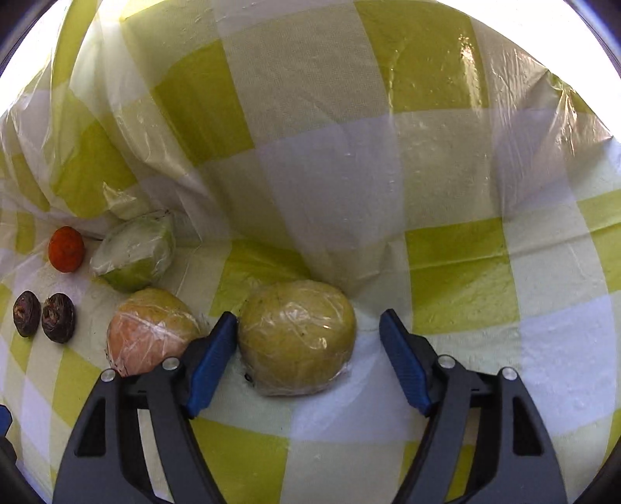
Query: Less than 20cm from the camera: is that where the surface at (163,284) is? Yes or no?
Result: yes
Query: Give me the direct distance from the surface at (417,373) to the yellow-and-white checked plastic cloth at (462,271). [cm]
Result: 5.7cm
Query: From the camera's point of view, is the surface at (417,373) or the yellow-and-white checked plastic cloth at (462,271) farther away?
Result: the yellow-and-white checked plastic cloth at (462,271)
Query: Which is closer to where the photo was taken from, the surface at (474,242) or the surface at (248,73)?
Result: the surface at (248,73)
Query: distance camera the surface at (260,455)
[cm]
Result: 8.0cm
